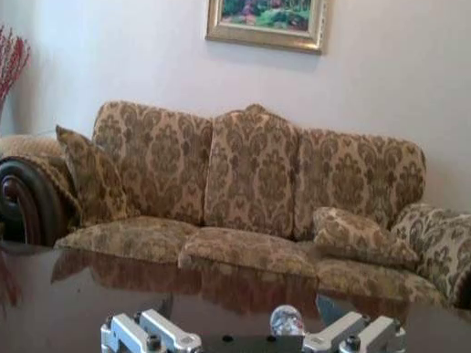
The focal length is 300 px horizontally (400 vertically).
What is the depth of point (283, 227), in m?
1.729
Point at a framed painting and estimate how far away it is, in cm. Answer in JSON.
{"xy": [266, 13], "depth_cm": 203.3}
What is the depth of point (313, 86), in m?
2.054
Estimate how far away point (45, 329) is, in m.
0.469
